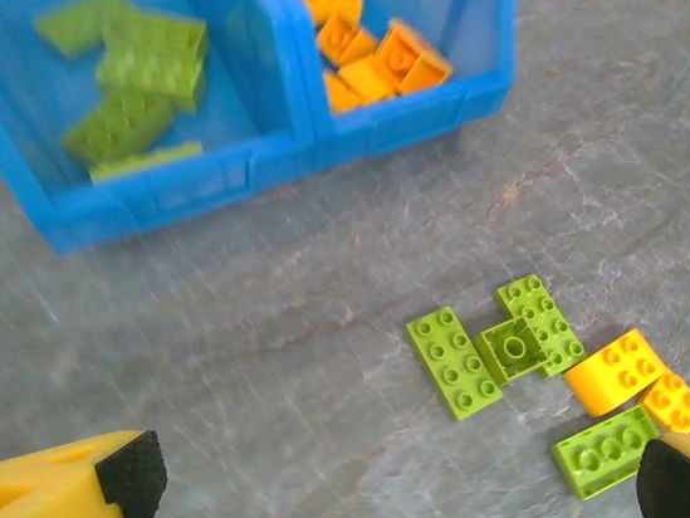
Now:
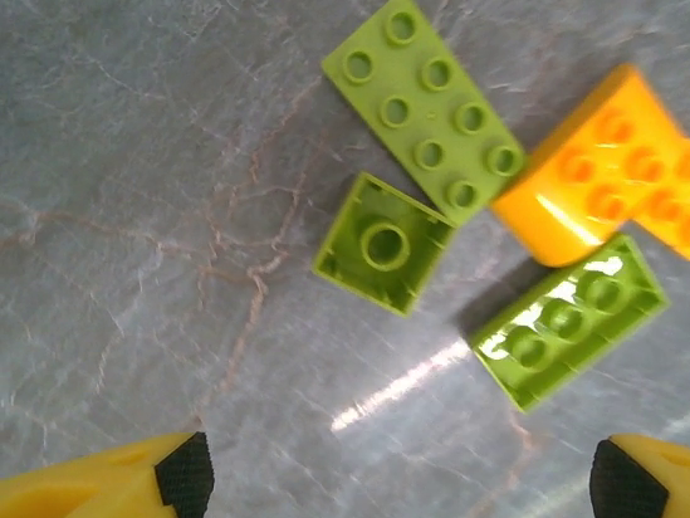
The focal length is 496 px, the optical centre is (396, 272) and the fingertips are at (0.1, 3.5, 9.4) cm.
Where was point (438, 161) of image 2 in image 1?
[545, 339]
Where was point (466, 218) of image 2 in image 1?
[555, 372]
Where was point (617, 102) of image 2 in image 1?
[629, 335]
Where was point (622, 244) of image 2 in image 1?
[639, 412]
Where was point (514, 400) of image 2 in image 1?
[580, 487]
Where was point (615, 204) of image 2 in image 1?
[632, 379]
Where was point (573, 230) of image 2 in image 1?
[609, 393]
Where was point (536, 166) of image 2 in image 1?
[590, 355]
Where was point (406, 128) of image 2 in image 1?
[533, 321]
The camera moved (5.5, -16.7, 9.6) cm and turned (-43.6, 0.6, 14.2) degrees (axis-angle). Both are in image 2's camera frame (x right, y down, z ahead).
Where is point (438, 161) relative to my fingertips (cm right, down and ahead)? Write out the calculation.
Match in image 1: (545, 339)
Lens distortion: small
Without the rotation = (545, 339) rotated by (43.6, -0.6, -14.2) degrees = (535, -137)
Shift in y = -137 - 161 = -298 px
Pixels from centre = -137 - 272 = -409 px
Depth = (focal length * move down - pixels from centre * move ahead) / shift = (496 * (-16.7) - (-409) * 9.6) / (-298) = (-8283.2 - (-3926.4)) / (-298) = -4356.8 / (-298) = 14.6 cm
Right of the camera = (x - centre x) * depth / focal length = (438 - 396) * 14.6 / 496 = 1.2 cm
Down from the camera = (y - centre y) * depth / focal length = (161 - 272) * 14.6 / 496 = -3.3 cm
Offset = (right, down, depth) - fingertips = (1.2, -3.3, 14.6) - (0.1, 3.5, 9.4) = (1.1, -6.8, 5.2) cm
Would the fingertips close on that exact spot? no
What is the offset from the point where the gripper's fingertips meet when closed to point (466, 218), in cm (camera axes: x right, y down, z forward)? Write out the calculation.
Match in image 1: (555, 372)
Lens distortion: small
Without the rotation = (555, 372) rotated by (43.6, -0.6, -14.2) degrees = (548, -91)
Shift in y = -91 - 218 = -309 px
Pixels from centre = -91 - 272 = -363 px
Depth = (focal length * move down - pixels from centre * move ahead) / shift = (496 * (-16.7) - (-363) * 9.6) / (-309) = (-8283.2 - (-3484.8)) / (-309) = -4798.4 / (-309) = 15.5 cm
Right of the camera = (x - centre x) * depth / focal length = (466 - 396) * 15.5 / 496 = 2.2 cm
Down from the camera = (y - centre y) * depth / focal length = (218 - 272) * 15.5 / 496 = -1.7 cm
Offset = (right, down, depth) - fingertips = (2.2, -1.7, 15.5) - (0.1, 3.5, 9.4) = (2.1, -5.2, 6.1) cm
Would the fingertips close on that exact spot? no
